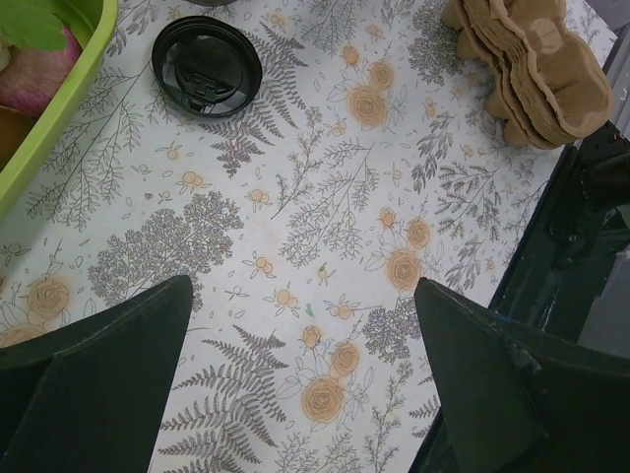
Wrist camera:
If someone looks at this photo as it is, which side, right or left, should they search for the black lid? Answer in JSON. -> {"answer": "left"}
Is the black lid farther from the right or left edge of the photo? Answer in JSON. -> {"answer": "right"}
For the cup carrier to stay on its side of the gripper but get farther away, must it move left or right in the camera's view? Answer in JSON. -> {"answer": "right"}
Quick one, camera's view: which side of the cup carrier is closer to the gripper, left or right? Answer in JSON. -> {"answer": "left"}
